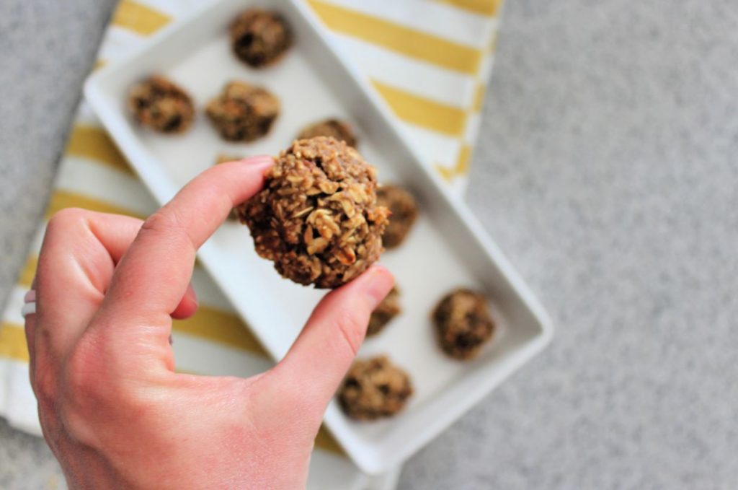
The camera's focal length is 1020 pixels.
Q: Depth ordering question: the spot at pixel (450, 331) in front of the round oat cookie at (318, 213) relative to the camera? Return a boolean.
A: False
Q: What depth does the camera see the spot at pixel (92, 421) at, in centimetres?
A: 26.5
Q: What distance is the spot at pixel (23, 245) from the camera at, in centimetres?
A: 42.2
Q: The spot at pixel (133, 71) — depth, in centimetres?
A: 39.7
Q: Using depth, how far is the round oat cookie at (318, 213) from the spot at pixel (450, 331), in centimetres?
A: 12.2
